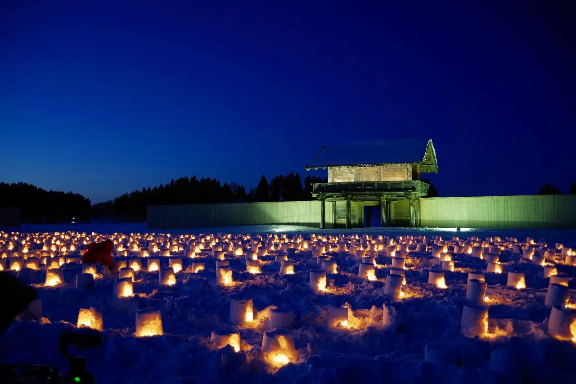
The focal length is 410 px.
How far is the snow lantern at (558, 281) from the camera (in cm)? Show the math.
Opposite edges: (549, 279), (568, 281)
Real size: about 34.3 cm
Apparent size = sqrt((568 - 549)^2 + (281 - 279)^2) = 19 px
Distance = focal length * real size / apparent size = 410 * 34.3 / 19 = 740.2 cm
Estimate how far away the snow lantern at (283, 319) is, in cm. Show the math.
Opposite edges: (269, 317), (294, 317)
Real size: about 33.8 cm
Apparent size = 294 - 269 = 25 px
Distance = focal length * real size / apparent size = 410 * 33.8 / 25 = 554.3 cm
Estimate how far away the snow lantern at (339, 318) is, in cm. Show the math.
Opposite edges: (327, 317), (348, 317)
Real size: about 27.9 cm
Apparent size = 348 - 327 = 21 px
Distance = focal length * real size / apparent size = 410 * 27.9 / 21 = 544.7 cm
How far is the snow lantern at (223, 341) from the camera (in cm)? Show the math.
Opposite edges: (210, 337), (240, 342)
Real size: about 35.5 cm
Apparent size = sqrt((240 - 210)^2 + (342 - 337)^2) = 30 px
Distance = focal length * real size / apparent size = 410 * 35.5 / 30 = 485.2 cm
